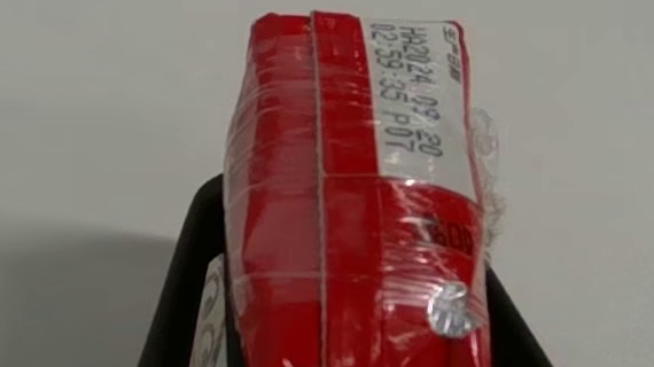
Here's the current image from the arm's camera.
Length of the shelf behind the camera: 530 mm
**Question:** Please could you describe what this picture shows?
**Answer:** A glossy red package in clear wrapping, with a date and time printed on a white panel, is seen close up between black gripper parts against a plain greyish background.

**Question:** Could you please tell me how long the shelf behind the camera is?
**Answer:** 530 mm

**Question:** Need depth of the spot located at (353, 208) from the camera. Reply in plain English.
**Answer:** 0.090 m, roughly.

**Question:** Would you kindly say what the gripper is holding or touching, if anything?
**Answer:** It appears to be holding a shiny red package with a white printed panel.

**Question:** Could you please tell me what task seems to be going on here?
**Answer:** The gripper seems to be picking up or moving a packaged item over a plain, pale surface.

